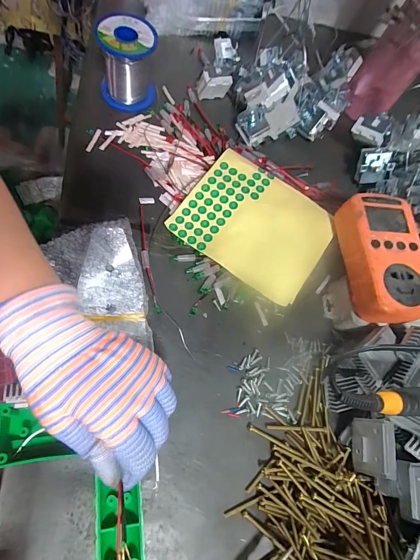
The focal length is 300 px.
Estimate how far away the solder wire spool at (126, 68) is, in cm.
34.9
